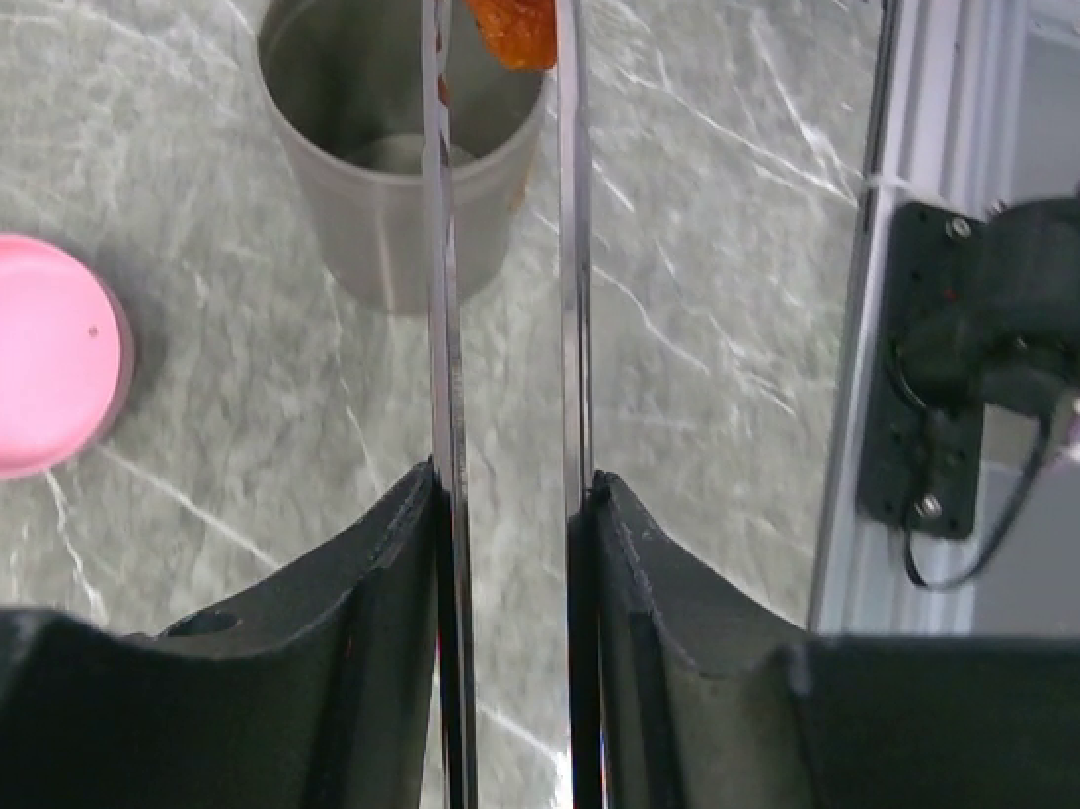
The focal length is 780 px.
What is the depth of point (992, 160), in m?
0.50
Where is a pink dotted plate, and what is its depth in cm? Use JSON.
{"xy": [28, 350], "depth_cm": 37.5}
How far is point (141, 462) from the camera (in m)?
0.38
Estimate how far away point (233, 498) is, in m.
0.39
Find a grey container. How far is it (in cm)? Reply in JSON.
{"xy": [340, 34], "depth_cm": 32.7}
